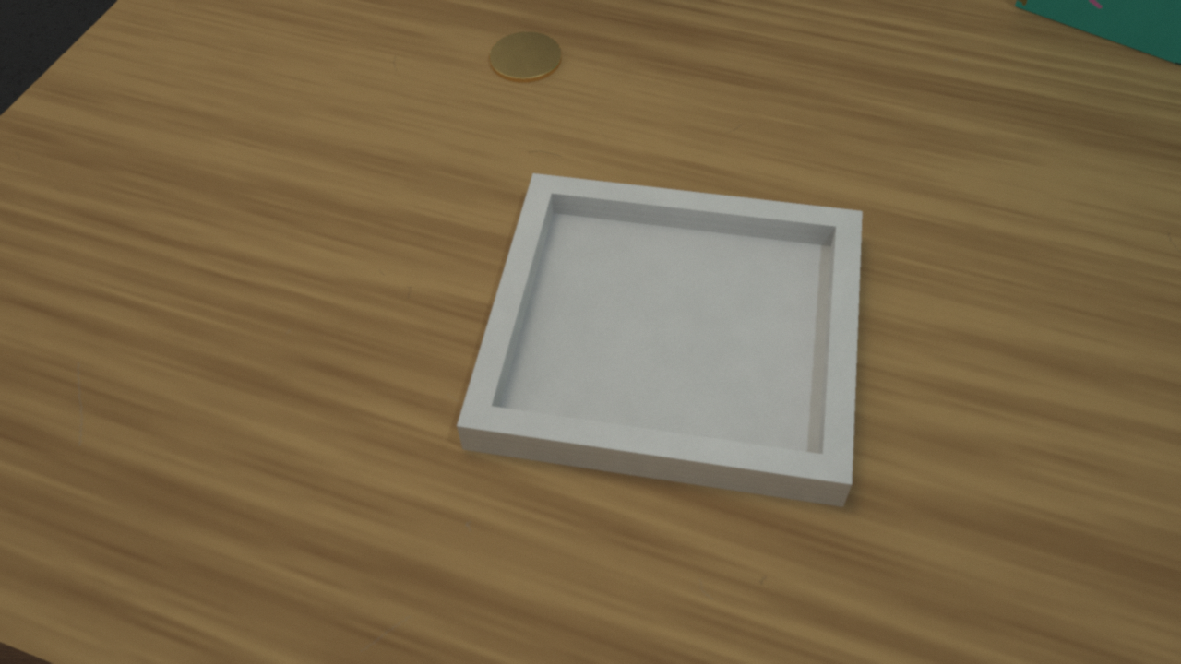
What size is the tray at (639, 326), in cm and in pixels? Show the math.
Real span ≈ 9.1 cm
Endpoints: (494, 305), (855, 359)
Span in the image = √((855 - 494)² + (359 - 305)²) = 365 px
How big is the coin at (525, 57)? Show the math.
Real span ≈ 2.4 cm
Endpoints: (489, 57), (561, 57)
Span in the image = 561 - 489 = 72 px
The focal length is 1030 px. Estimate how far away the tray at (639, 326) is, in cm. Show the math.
Depth = focal length · real span / span in the image = 1030 · 9.1 / 365 = 25.7 cm
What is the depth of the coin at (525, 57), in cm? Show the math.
Depth = focal length · real span / span in the image = 1030 · 2.4 / 72 = 34.3 cm
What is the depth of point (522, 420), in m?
0.24
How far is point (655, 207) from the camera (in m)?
0.28
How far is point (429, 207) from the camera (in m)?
0.30
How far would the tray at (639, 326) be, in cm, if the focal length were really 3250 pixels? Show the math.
Depth = focal length · real span / span in the image = 3250 · 9.1 / 365 = 81.0 cm
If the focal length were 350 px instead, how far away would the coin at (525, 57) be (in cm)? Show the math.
Depth = focal length · real span / span in the image = 350 · 2.4 / 72 = 11.7 cm
